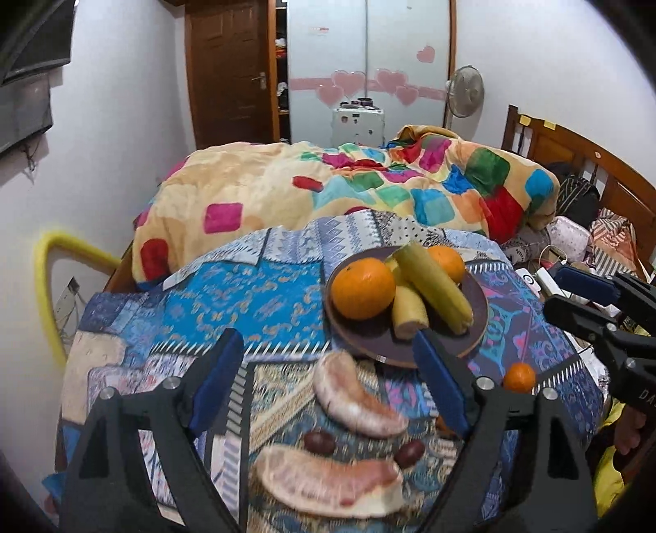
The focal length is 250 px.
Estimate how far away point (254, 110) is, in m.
2.088
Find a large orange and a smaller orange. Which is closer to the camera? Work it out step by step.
Large orange: pixel (363, 289), depth ≈ 23.3 cm
Smaller orange: pixel (520, 376), depth ≈ 17.1 cm
Depths: 17.1 < 23.3
Closer: smaller orange
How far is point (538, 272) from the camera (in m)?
0.559
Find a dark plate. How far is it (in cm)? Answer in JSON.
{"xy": [372, 337], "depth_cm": 24.7}
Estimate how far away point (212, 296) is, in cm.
30.1
